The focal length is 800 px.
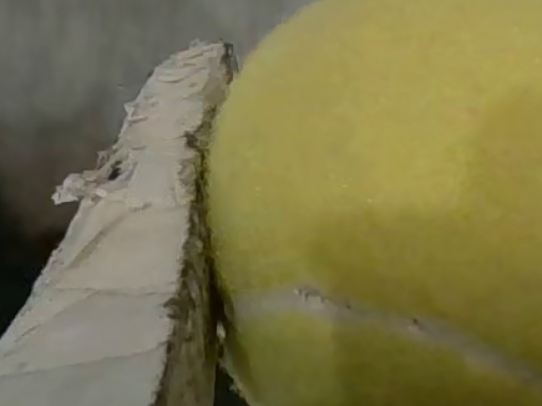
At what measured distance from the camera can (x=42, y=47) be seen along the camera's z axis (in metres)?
0.536

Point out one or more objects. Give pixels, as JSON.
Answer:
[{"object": "tennis ball", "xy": [450, 228]}]

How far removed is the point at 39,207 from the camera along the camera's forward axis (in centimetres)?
58.3

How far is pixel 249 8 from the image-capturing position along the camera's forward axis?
502mm

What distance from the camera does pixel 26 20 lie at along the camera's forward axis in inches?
20.86

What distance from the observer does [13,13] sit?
0.530 metres

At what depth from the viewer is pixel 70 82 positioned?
1.781 ft

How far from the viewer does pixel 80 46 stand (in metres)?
0.531

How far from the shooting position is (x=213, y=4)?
0.505m
